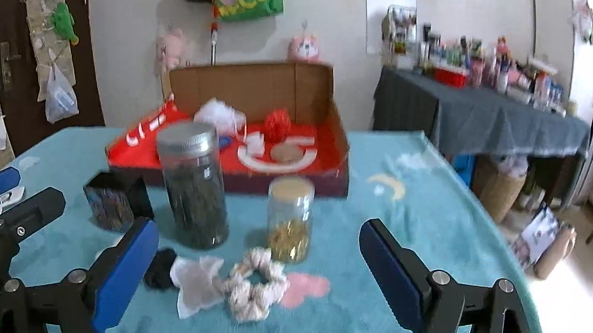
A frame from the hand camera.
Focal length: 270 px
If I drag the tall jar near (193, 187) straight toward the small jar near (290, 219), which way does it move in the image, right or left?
Right
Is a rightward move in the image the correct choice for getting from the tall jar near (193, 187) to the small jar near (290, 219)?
Yes
